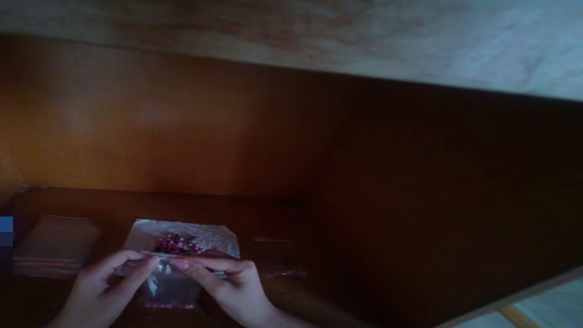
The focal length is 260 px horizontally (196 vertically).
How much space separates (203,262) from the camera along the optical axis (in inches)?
9.08

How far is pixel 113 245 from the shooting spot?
0.29 m

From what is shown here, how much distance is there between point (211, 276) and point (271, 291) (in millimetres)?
125

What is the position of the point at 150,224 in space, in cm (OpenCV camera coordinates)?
(-22.5, 12.7, 36.5)

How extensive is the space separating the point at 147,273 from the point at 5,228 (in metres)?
0.24

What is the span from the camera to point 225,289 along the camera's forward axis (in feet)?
0.71

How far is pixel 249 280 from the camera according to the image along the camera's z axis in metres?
0.23

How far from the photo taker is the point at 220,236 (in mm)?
386

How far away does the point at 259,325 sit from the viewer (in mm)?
216

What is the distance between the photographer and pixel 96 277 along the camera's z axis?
6.82 inches

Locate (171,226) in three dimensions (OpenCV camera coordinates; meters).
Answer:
(-0.192, 0.132, 0.377)

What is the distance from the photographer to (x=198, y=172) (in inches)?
18.15

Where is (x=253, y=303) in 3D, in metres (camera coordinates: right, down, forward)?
(-0.032, 0.180, 0.223)

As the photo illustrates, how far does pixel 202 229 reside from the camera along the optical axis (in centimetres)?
39.2
